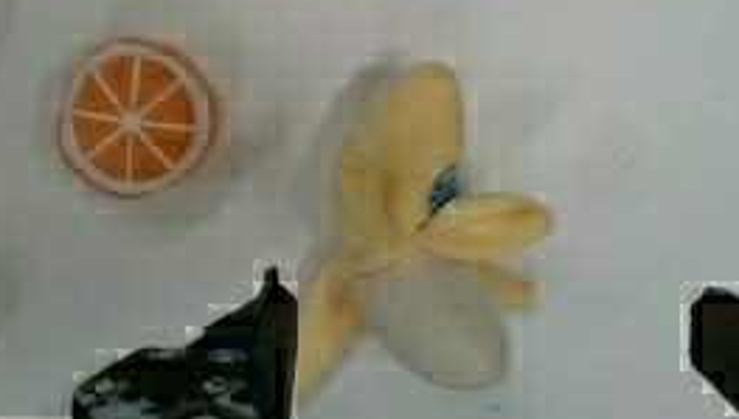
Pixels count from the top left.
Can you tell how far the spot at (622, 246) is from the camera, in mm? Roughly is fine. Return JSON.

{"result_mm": 317}

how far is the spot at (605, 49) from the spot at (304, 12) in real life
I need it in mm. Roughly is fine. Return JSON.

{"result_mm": 111}

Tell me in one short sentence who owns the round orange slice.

I can't tell from the photo who owns it.

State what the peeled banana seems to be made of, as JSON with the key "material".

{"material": "soft fabric"}

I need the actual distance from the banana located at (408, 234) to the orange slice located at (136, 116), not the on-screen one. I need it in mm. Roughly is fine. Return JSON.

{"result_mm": 102}

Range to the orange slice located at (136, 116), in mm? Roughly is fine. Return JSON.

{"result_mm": 294}

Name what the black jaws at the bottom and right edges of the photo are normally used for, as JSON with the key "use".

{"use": "gripping and picking up objects"}

